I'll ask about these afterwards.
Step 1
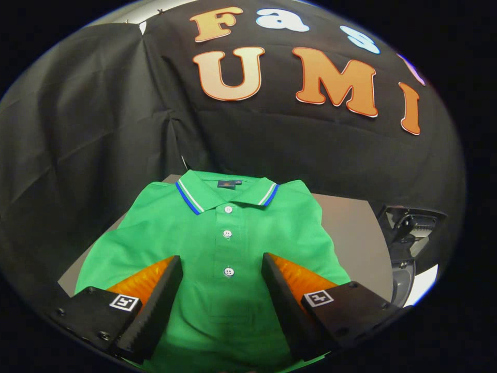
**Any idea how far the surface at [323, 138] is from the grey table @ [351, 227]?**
610mm

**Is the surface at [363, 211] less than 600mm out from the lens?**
yep

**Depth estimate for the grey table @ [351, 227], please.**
224mm

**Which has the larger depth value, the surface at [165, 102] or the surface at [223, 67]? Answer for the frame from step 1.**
the surface at [165, 102]

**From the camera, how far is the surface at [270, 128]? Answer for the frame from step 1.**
761mm

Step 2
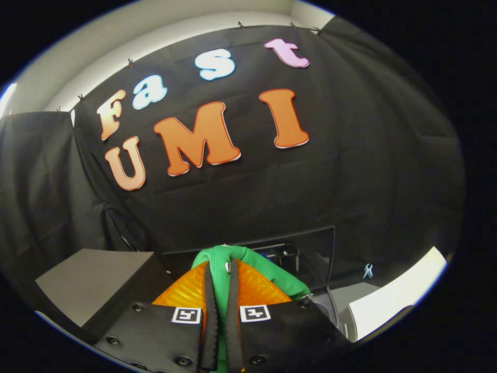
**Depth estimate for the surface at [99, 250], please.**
359mm

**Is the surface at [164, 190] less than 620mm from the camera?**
nope

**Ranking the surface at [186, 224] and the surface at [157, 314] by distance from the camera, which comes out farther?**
the surface at [186, 224]

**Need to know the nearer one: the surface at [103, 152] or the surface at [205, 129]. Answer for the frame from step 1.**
the surface at [103, 152]

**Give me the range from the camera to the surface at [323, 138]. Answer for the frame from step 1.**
706mm

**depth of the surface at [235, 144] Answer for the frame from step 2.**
749mm

